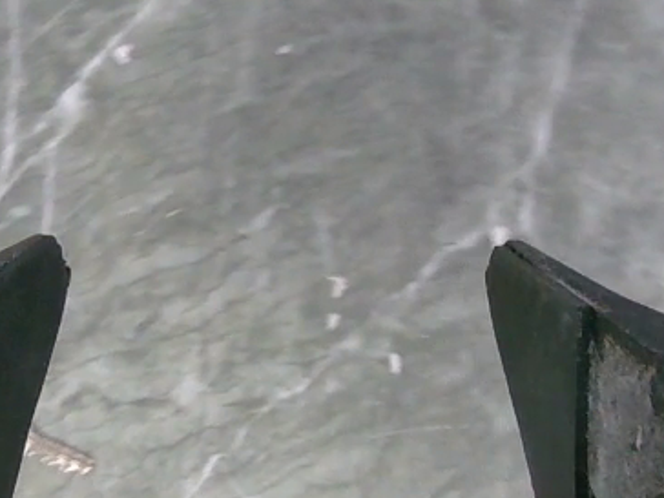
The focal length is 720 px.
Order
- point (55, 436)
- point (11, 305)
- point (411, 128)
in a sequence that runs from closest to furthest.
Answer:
1. point (11, 305)
2. point (55, 436)
3. point (411, 128)

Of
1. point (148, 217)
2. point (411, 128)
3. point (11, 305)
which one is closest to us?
point (11, 305)

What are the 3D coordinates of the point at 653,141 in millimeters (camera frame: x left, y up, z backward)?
(-157, 53, -352)

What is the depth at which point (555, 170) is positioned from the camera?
34.2 cm

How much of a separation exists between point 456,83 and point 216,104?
4.59 inches

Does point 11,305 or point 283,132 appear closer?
point 11,305

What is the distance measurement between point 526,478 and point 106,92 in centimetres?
25.0

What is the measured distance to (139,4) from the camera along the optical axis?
0.33m

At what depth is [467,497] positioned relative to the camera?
31.0 cm

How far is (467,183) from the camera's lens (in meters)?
0.34

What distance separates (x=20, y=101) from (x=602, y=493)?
29.8 centimetres

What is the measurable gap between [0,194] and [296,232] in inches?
5.17

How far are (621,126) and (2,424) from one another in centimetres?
31.5

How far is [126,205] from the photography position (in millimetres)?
314

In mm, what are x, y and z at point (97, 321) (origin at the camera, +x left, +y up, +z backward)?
(99, -30, -304)

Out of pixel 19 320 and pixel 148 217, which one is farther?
pixel 148 217

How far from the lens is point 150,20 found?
332 mm

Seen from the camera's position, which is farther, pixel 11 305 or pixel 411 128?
pixel 411 128

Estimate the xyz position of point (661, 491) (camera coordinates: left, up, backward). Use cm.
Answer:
(-3.7, -2.7, -8.4)

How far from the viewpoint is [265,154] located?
32.7 centimetres

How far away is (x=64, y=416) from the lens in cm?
29.6

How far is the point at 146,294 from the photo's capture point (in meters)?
0.31

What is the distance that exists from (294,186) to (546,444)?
220 millimetres
